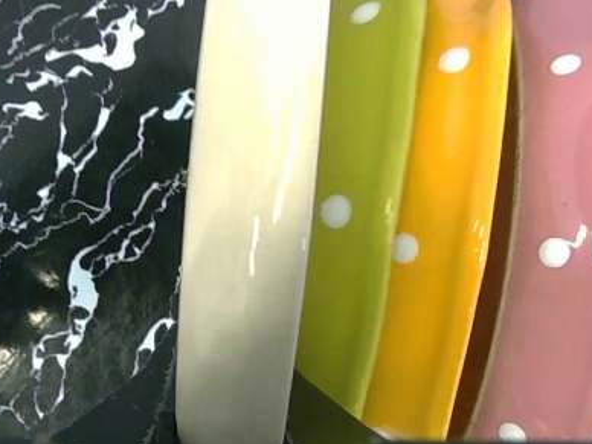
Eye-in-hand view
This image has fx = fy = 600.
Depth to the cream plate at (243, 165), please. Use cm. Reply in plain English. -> Estimated at 7.4 centimetres.
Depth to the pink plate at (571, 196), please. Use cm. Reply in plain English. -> Estimated at 14.8 centimetres.
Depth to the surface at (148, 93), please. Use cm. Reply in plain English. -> Estimated at 33.1 centimetres.
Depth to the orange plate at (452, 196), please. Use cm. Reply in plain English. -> Estimated at 14.3 centimetres.
